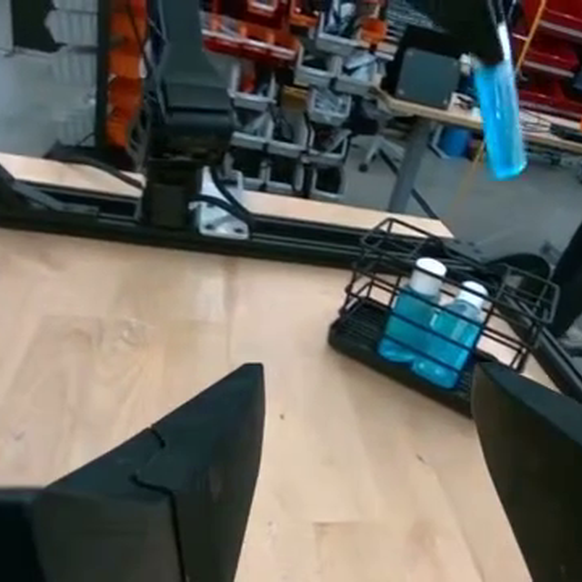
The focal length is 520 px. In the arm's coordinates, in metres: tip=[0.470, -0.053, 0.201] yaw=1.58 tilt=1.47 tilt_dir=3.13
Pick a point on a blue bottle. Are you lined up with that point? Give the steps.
Blue bottle: at (403, 341)
Spot straight below the gripper: below the picture
Error right in the picture ~ 0.089 m
Error up in the picture ~ 0.265 m
Picture right, in the arm's axes = (cos(yaw), sin(yaw)) = (cos(1.58), sin(1.58)) = (-0.009, 1.000)
Picture up, in the arm's axes = (-sin(yaw), cos(yaw)) = (-1.000, -0.009)
Move = error right * picture right + error up * picture up = 0.089 * (-0.009, 1.000) + 0.265 * (-1.000, -0.009) = (-0.266, 0.087) m
Goal = tip + move = (0.470, -0.053) + (-0.266, 0.087) = (0.204, 0.034) m
Distance to move = sqrt((-0.266)**2 + 0.087**2) = 0.280 m
Lined up (within 0.02 m)? 0.280 >= 0.02, so no
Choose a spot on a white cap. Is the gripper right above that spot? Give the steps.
White cap: at (432, 269)
Spot straight below the gripper: below the picture
Error right in the picture ~ 0.097 m
Error up in the picture ~ 0.276 m
Picture right, in the arm's axes = (cos(yaw), sin(yaw)) = (cos(1.58), sin(1.58)) = (-0.009, 1.000)
Picture up, in the arm's axes = (-sin(yaw), cos(yaw)) = (-1.000, -0.009)
Move = error right * picture right + error up * picture up = 0.097 * (-0.009, 1.000) + 0.276 * (-1.000, -0.009) = (-0.277, 0.095) m
Goal = tip + move = (0.470, -0.053) + (-0.277, 0.095) = (0.193, 0.042) m
Distance to move = sqrt((-0.277)**2 + 0.095**2) = 0.293 m
Lined up (within 0.02 m)? 0.293 >= 0.02, so no
